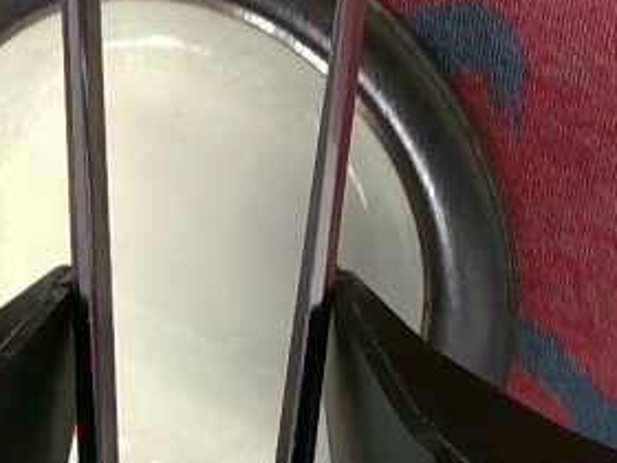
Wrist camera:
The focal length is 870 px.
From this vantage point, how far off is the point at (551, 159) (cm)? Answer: 24.7 cm.
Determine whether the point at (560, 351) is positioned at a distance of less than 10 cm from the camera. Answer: No.
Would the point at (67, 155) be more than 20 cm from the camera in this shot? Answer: Yes.
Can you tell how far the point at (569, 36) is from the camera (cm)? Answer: 23.5 cm.
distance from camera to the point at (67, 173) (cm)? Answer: 27.6 cm.
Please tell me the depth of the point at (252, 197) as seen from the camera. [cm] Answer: 26.4 cm.
